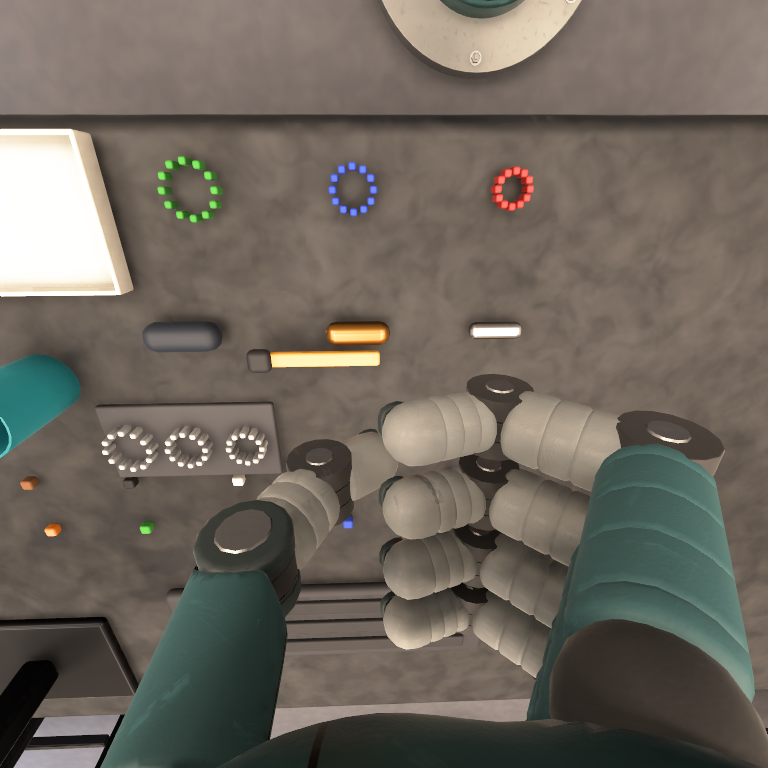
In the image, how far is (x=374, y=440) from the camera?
0.433ft

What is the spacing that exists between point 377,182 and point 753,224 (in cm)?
33.3

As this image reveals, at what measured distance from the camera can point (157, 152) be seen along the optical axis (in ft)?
1.002

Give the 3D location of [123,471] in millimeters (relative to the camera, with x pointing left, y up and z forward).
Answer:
(286, -96, 426)

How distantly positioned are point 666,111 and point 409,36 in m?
0.638

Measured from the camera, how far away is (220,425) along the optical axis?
1.328 ft

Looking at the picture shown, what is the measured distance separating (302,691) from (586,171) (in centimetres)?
80.5

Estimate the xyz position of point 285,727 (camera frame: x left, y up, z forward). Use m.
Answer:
(0.529, -1.843, 2.083)

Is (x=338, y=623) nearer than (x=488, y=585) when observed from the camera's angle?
No

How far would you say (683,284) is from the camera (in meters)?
0.364

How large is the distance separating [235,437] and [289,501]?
0.315 m

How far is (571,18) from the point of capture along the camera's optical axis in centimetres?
85.0

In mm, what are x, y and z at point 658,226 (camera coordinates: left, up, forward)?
(-241, 138, 341)

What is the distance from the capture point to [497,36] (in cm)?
82.4

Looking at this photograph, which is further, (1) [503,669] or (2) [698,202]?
(1) [503,669]

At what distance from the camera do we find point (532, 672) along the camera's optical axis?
109 millimetres

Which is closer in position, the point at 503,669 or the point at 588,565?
the point at 588,565

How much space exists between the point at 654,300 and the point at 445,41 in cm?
80.2

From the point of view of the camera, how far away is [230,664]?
68 mm

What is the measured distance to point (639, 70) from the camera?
894 mm

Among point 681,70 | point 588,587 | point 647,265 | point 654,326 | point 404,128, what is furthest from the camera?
point 681,70

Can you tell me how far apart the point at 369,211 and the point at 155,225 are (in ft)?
0.595

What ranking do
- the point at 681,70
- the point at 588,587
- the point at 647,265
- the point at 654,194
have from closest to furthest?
the point at 588,587, the point at 654,194, the point at 647,265, the point at 681,70
